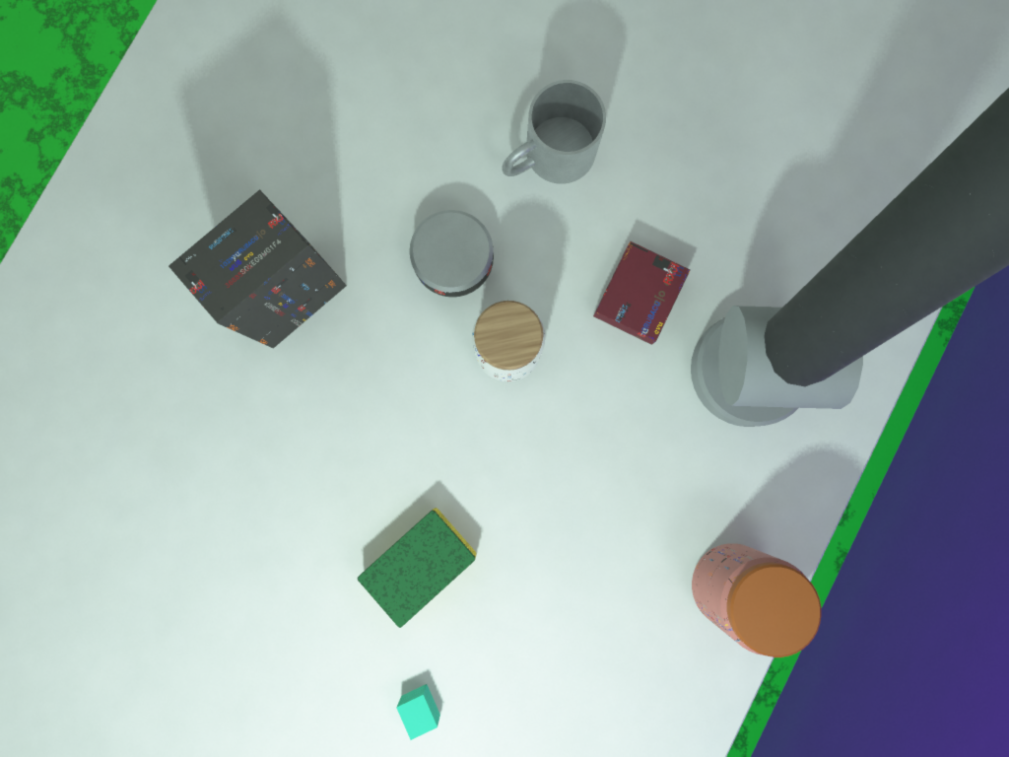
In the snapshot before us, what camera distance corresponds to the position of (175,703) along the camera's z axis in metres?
0.79

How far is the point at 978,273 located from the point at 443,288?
0.49 metres

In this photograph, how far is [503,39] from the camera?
85.5cm

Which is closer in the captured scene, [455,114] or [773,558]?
[773,558]

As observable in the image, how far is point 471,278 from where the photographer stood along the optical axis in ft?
2.61

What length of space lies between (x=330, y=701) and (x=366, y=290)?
0.42 metres

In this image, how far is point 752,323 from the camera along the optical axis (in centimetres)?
67.0

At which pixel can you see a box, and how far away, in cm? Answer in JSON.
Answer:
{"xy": [257, 273], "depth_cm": 66.5}

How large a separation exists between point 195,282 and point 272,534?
280 millimetres

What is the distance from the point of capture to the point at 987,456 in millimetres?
1269

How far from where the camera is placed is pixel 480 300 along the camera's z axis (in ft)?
2.72

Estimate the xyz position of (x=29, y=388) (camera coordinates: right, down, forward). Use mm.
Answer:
(-493, 11, 820)

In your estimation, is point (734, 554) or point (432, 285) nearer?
point (734, 554)

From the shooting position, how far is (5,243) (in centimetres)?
161.0

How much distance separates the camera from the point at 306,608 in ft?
2.62

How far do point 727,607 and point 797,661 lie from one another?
992mm

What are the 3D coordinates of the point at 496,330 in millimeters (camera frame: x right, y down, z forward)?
(-8, -43, 718)

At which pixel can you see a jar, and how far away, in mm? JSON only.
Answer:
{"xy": [757, 599], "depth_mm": 671}

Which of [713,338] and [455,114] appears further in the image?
[455,114]
